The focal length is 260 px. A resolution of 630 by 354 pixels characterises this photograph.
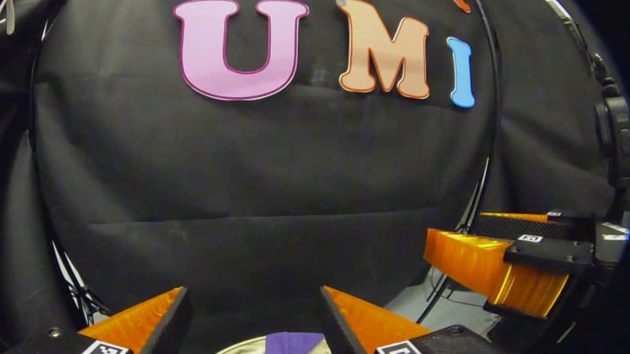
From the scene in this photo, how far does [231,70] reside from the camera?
441 mm

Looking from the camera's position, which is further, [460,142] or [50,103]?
[460,142]

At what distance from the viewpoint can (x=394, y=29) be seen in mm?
543

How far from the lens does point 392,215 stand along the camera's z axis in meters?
0.648

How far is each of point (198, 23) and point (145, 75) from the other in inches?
6.57

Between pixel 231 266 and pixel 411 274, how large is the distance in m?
0.583

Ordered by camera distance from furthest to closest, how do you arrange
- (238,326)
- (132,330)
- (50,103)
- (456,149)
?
(456,149)
(238,326)
(50,103)
(132,330)

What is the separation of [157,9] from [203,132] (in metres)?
0.338

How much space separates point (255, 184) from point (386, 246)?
404 mm

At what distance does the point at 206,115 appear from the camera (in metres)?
0.443

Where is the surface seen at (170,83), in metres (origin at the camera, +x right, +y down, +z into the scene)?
(-0.263, -0.205, 0.398)

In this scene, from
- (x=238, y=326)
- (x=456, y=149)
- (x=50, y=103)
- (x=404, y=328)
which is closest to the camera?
(x=404, y=328)

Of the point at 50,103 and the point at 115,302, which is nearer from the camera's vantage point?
the point at 50,103

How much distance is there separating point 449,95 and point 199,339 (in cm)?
113.8

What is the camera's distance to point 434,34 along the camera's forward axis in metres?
0.607

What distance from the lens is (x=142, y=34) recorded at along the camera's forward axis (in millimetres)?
350

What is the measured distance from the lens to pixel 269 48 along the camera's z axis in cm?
45.8

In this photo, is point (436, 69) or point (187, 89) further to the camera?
point (436, 69)

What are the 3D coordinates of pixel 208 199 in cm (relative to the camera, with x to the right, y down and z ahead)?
(-21.7, 5.4, 49.3)

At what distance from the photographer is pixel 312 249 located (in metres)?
0.605

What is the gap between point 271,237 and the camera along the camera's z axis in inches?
22.69

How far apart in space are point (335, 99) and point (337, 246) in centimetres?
39.5

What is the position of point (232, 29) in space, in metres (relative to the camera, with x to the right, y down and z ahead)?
(-0.149, -0.347, 0.425)
